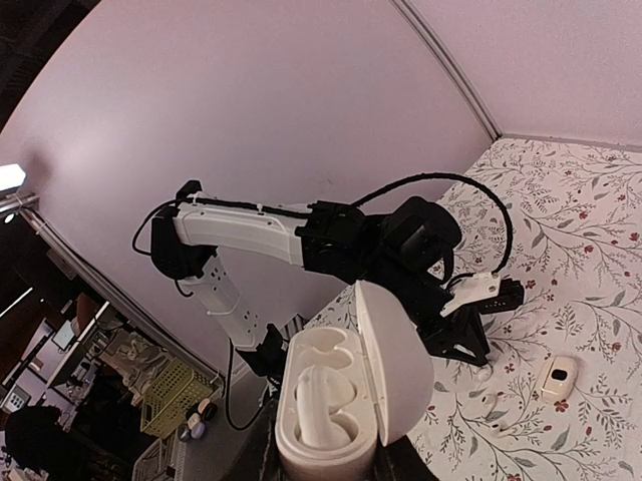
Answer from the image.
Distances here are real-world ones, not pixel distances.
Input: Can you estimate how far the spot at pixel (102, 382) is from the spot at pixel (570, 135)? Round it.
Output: Just about 481 centimetres.
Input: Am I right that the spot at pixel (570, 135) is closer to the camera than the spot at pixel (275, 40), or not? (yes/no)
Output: Yes
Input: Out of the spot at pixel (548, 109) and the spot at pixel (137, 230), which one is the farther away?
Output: My answer is the spot at pixel (137, 230).
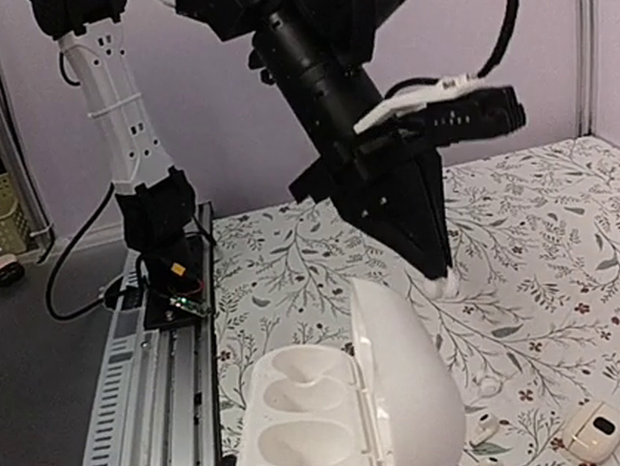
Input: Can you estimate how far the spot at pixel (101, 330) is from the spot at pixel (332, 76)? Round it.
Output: Just about 44 centimetres.
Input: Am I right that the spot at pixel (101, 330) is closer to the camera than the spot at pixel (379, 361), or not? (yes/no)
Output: No
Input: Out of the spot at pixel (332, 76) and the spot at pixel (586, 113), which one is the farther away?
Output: My answer is the spot at pixel (586, 113).
